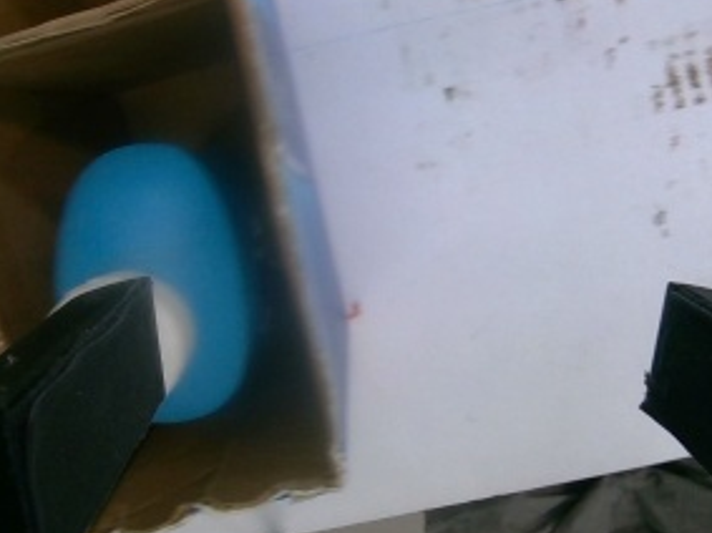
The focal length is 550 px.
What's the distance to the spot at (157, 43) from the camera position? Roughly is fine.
Maybe 19cm.
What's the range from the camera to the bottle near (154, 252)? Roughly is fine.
The bottle near (154, 252) sits about 15cm away.
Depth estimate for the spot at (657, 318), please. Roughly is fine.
Roughly 34cm from the viewpoint.
